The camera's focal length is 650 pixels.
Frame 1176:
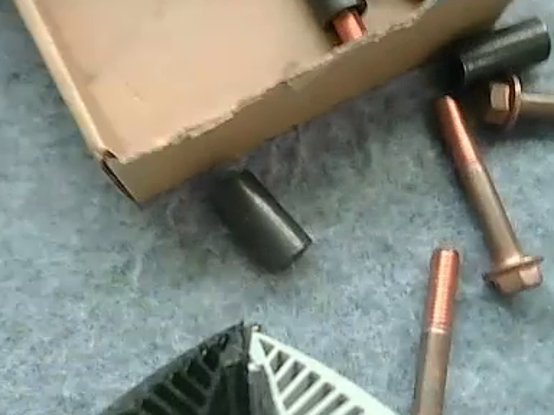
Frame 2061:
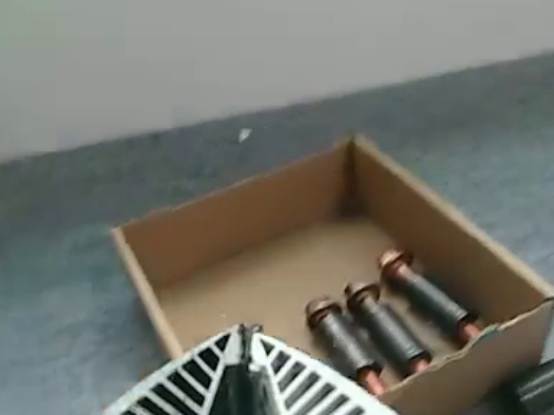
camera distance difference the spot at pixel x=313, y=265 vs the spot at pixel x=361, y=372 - 75 millimetres.
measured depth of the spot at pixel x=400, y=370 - 298 millimetres.
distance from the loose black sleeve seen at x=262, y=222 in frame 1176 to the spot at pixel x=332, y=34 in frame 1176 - 79 millimetres.
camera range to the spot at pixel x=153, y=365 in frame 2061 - 326 millimetres.
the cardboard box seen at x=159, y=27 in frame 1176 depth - 248 millimetres.
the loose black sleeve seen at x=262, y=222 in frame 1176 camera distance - 215 millimetres.
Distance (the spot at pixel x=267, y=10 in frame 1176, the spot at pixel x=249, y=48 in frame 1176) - 17 millimetres.
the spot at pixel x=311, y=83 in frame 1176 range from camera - 200 millimetres.
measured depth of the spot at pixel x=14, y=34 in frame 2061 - 440 millimetres.
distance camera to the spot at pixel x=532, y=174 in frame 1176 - 233 millimetres.
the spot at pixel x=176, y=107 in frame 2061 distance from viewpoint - 494 millimetres.
